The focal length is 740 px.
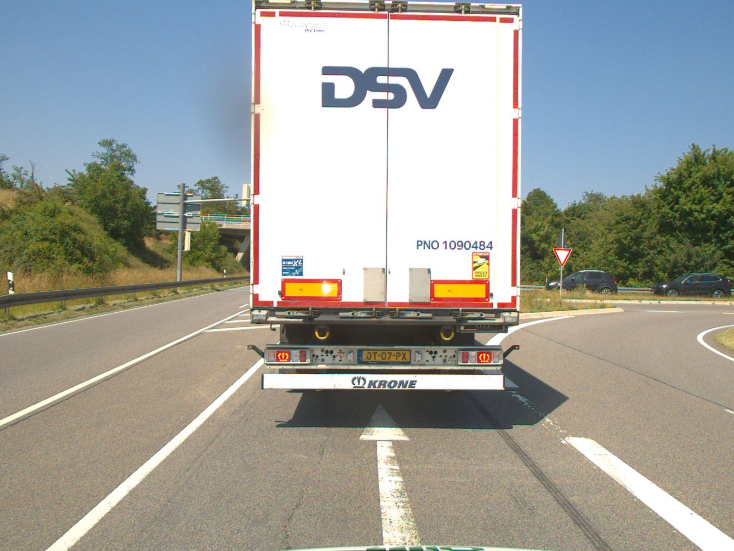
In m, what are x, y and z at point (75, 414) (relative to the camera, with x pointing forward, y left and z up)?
(7.85, 3.06, -1.39)

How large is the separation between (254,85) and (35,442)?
3583 millimetres

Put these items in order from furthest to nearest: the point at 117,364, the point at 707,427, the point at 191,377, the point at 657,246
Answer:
the point at 657,246 > the point at 117,364 > the point at 191,377 > the point at 707,427

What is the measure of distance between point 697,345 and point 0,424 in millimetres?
14803

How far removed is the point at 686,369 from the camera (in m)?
12.3

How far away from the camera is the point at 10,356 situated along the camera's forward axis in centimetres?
1304

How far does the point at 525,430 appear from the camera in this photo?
272 inches

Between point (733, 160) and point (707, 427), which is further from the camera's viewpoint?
point (733, 160)

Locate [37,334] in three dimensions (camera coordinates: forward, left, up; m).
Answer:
(17.05, 7.49, -1.29)

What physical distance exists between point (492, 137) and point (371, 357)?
242 cm

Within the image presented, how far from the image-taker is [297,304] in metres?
6.95

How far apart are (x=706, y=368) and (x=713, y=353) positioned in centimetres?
307

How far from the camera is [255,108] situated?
271 inches

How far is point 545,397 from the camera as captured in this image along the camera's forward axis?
9.20 m

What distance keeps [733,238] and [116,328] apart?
45518 millimetres

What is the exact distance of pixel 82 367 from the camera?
11.6 metres

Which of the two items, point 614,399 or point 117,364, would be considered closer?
point 614,399

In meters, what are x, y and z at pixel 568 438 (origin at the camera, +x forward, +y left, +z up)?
(6.89, -1.88, -1.45)

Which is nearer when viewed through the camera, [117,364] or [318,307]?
[318,307]

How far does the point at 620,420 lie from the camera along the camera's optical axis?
779 centimetres

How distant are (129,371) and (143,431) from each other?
13.7ft

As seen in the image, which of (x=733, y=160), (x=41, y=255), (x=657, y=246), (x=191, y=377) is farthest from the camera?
(x=657, y=246)

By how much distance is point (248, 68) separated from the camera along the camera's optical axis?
678cm
